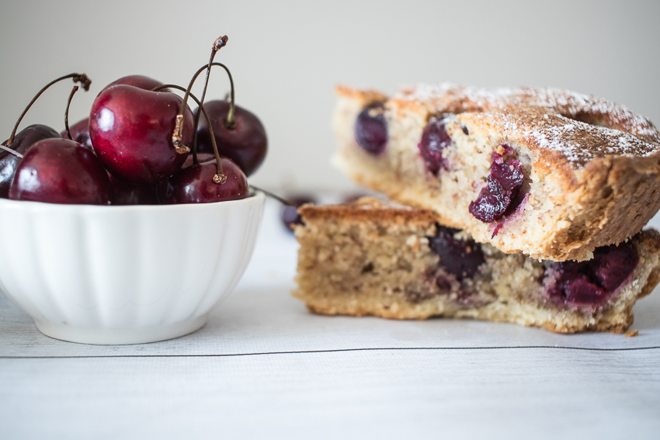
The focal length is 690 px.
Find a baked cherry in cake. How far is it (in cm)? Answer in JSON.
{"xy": [591, 276], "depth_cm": 21.7}
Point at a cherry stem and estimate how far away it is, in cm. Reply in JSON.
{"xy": [213, 52], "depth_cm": 18.8}
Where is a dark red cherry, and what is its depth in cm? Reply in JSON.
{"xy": [138, 133], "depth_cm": 17.2}
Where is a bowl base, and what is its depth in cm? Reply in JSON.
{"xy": [119, 332], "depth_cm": 18.7}
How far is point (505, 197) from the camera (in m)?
0.213
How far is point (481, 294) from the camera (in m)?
0.233
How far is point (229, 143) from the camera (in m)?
0.209
